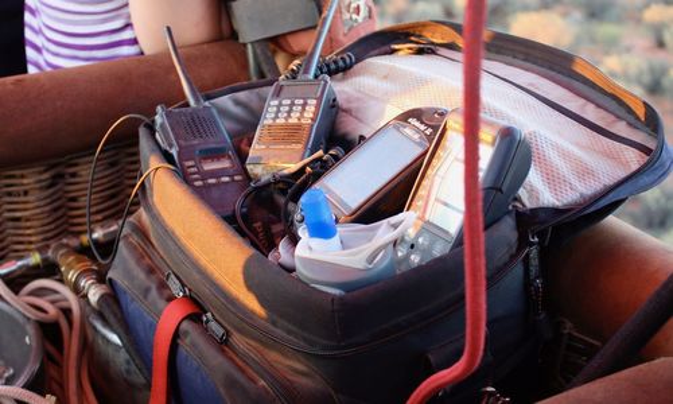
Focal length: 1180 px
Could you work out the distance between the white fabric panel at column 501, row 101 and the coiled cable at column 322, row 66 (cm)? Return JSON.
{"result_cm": 31}
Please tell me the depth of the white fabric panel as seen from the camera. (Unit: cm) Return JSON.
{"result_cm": 141}
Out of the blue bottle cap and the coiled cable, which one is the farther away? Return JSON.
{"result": "coiled cable"}
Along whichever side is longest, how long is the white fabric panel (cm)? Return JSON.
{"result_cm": 38}
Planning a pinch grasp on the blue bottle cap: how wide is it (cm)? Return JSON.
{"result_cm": 3}
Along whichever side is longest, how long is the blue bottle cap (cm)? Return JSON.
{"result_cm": 5}
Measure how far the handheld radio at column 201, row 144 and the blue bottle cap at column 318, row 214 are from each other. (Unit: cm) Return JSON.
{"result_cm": 34}
